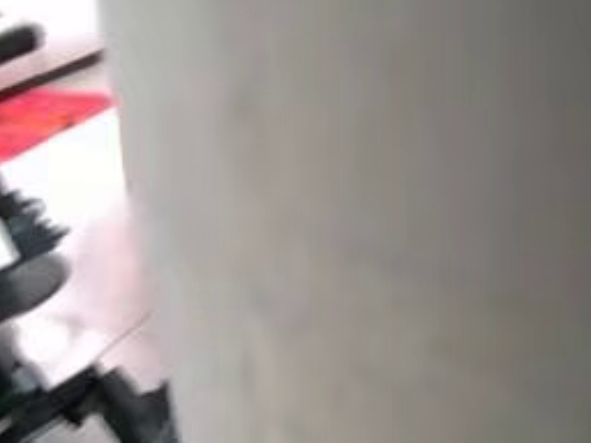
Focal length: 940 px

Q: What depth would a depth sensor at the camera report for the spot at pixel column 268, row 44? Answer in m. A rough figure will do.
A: 0.05 m
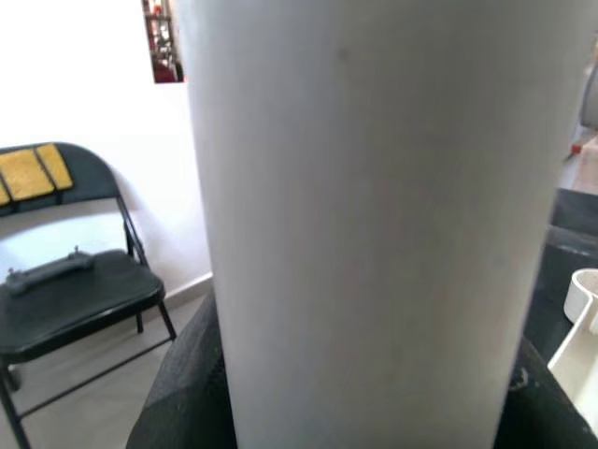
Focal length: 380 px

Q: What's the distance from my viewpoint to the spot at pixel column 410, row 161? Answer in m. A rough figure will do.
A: 0.05 m
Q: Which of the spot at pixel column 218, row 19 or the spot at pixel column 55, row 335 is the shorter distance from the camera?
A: the spot at pixel column 218, row 19
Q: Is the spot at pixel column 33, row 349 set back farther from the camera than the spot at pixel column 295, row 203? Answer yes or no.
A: yes
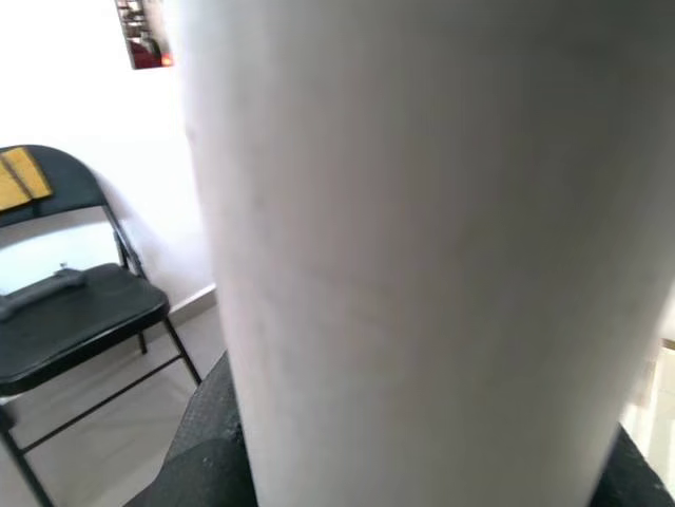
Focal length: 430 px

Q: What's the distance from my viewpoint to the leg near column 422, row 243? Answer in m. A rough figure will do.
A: 0.05 m
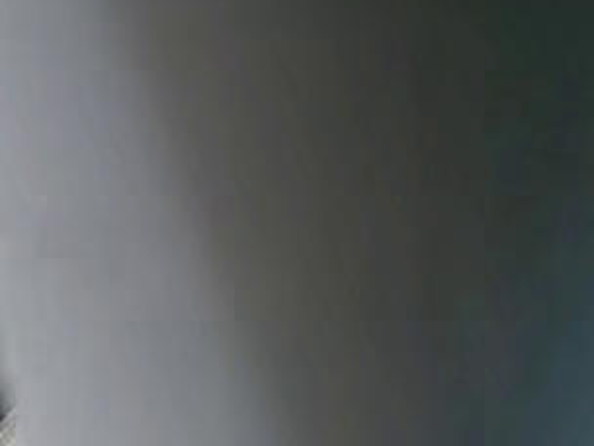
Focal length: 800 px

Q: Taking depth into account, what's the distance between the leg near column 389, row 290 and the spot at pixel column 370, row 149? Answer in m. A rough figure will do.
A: 0.01 m
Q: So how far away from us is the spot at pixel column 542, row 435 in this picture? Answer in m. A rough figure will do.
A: 0.06 m
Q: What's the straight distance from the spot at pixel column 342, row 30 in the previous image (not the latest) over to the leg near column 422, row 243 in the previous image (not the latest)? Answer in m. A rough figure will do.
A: 0.02 m
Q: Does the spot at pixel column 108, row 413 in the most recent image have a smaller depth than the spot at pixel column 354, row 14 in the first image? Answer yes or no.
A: no
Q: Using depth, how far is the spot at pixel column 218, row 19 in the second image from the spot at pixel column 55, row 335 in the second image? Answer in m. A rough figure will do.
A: 1.04 m
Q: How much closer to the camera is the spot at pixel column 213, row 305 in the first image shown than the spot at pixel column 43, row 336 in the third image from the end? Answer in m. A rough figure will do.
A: 0.80 m
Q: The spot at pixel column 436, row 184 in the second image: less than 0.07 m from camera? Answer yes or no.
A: yes
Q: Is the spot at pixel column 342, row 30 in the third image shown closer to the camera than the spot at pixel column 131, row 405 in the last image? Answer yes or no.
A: yes
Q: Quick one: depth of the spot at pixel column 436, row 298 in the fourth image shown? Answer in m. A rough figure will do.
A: 0.06 m
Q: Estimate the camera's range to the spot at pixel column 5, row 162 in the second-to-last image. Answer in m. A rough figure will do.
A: 0.96 m
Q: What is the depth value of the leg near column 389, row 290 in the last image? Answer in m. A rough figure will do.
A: 0.06 m
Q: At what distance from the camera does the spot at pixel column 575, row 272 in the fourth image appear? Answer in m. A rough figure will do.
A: 0.07 m
